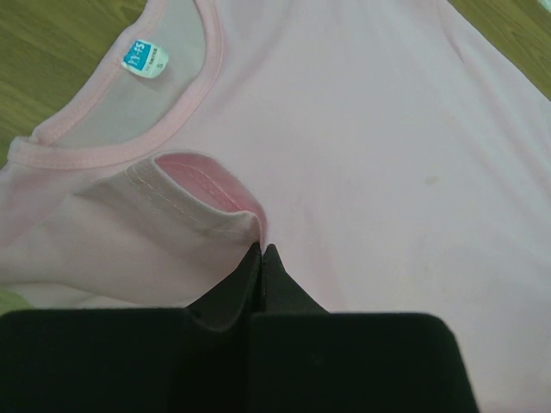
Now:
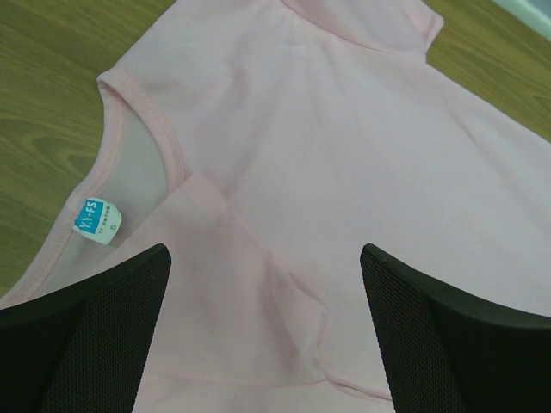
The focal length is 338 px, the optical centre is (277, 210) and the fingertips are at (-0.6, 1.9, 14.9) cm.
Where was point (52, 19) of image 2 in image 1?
out of view
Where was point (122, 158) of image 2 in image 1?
[167, 14]
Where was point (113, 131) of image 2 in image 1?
out of view
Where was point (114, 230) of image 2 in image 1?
[160, 68]
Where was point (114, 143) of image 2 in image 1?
[160, 1]
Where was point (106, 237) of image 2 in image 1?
[152, 73]
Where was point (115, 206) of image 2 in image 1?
[162, 49]
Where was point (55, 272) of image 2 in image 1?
[101, 102]
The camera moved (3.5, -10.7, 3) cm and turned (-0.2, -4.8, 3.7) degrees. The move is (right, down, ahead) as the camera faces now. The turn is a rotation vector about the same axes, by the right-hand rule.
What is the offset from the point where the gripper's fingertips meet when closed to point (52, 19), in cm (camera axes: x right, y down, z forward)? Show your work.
Match in image 1: out of view, so can't triangulate
Estimated depth ≈ 22.9 cm
Right of the camera ≈ -15.5 cm
Down from the camera ≈ -13.1 cm
From the fingertips = (right, down, depth) - fingertips = (-15.5, -13.1, 22.9) - (-0.6, 1.9, 14.9) = (-14.9, -15.0, 8.0) cm
Between the fingers? no
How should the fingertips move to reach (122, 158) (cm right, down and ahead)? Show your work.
Match in image 1: (167, 14)
Lens distortion: small
With the camera's turn undone = (167, 14) rotated by (0.2, 4.8, -3.7) degrees = (185, 24)
Disparity in y = 24 - 158 = -134 px
Pixels from centre = 24 - 210 = -186 px
Depth = (focal length · move down - pixels from centre · move ahead) / disparity = (338 · (-10.7) - (-186) · 3) / (-134) = (-3616.6 - (-558)) / (-134) = -3058.6 / (-134) = 22.8 cm
Right of the camera = (x - centre x) · depth / focal length = (122 - 277) · 22.8 / 338 = -10.5 cm
Down from the camera = (y - centre y) · depth / focal length = (158 - 210) · 22.8 / 338 = -3.5 cm
From the fingertips = (right, down, depth) - fingertips = (-10.5, -3.5, 22.8) - (-0.6, 1.9, 14.9) = (-9.9, -5.4, 7.9) cm
Between the fingers? no
